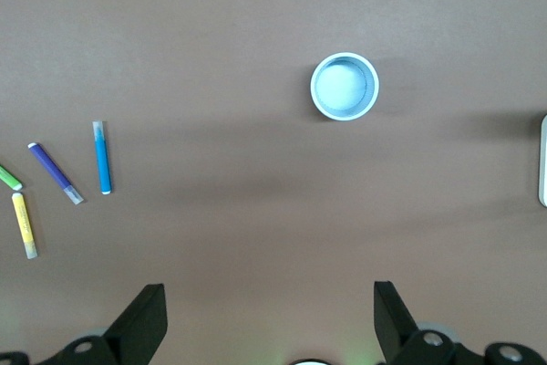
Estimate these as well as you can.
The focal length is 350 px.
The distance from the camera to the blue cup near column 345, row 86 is 56 cm.
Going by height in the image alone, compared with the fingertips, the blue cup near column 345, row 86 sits higher.
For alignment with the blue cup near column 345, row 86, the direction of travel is right.
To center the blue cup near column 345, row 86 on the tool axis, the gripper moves 10 cm to the right and 13 cm up.
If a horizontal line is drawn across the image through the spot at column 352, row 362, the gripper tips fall above it.
